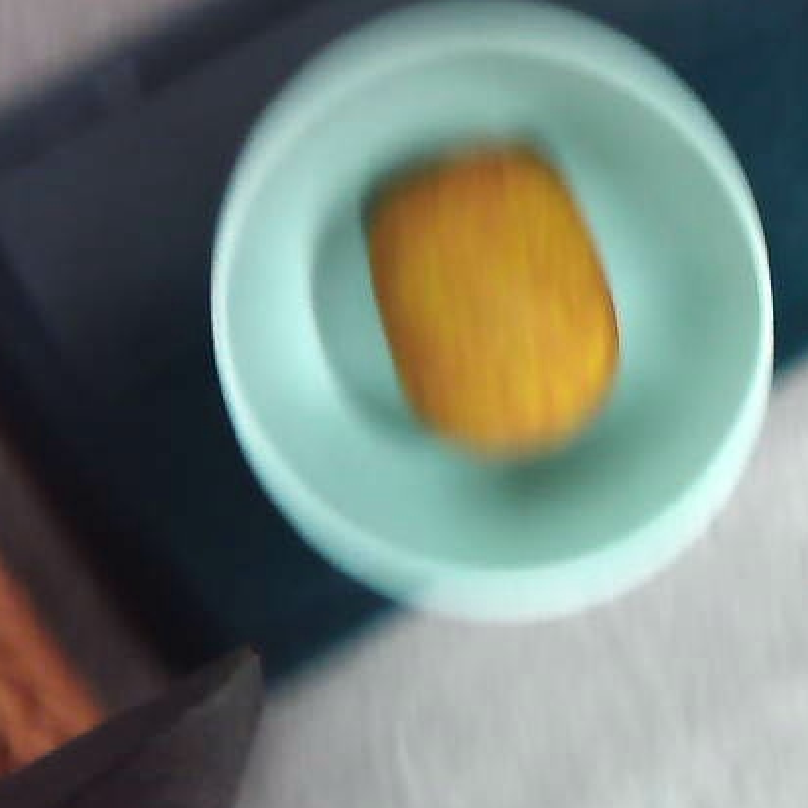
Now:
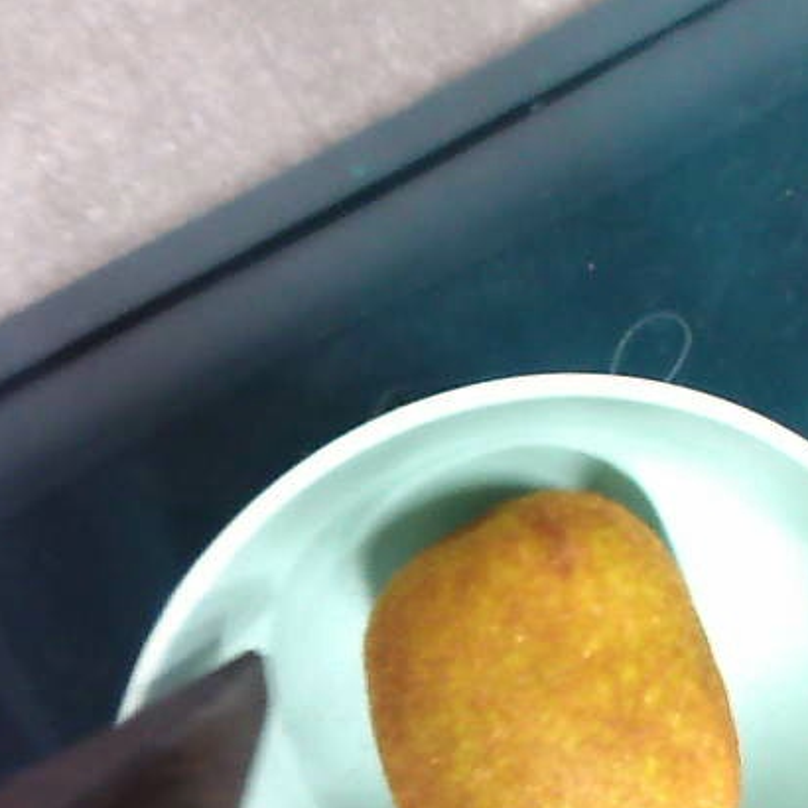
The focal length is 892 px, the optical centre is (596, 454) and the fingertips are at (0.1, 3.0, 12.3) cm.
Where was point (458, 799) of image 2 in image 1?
[430, 335]
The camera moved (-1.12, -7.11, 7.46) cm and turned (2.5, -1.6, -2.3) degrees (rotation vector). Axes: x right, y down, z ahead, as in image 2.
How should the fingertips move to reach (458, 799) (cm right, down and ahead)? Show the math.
Same point in image 1: (430, 335)
Lens distortion: small
With the camera's turn undone = (430, 335) rotated by (-2.5, 1.6, 2.3) degrees = (460, 369)
Shift in y = 369 − 799 = -430 px
Pixels from centre = 369 − 454 = -85 px
Depth = (focal length × move down − pixels from centre × move ahead) ÷ shift = (892 × (-7.11) − (-85) × 7.46) ÷ (-430) = (-6342.12 − (-634.1)) ÷ (-430) = -5708.02 ÷ (-430) = 13.3 cm
Right of the camera = (x − centre x) × depth ÷ focal length = (458 − 596) × 13.3 ÷ 892 = -2.1 cm
Down from the camera = (y − centre y) × depth ÷ focal length = (799 − 454) × 13.3 ÷ 892 = 5.1 cm
From the fingertips = (right, down, depth) − fingertips = (-2.1, 5.1, 13.3) − (0.1, 3.0, 12.3) = (-2.2, 2.1, 1.0) cm
Between the fingers? no
